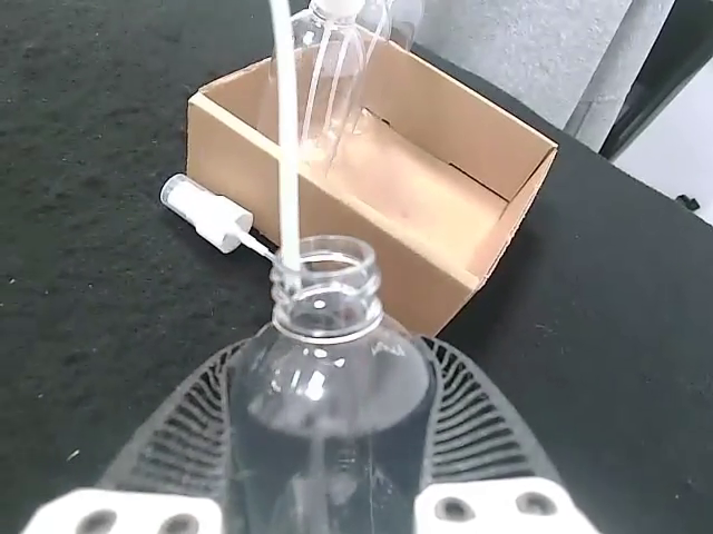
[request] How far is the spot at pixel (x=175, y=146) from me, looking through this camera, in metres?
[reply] 0.284 m
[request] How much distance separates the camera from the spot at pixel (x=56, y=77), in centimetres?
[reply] 29.3 cm
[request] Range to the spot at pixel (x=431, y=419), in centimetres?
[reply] 9.5 cm
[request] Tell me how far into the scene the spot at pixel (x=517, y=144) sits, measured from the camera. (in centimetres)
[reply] 31.1 cm
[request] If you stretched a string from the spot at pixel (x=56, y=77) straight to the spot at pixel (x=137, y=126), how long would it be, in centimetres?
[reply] 5.9 cm
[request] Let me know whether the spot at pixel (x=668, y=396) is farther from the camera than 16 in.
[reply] no
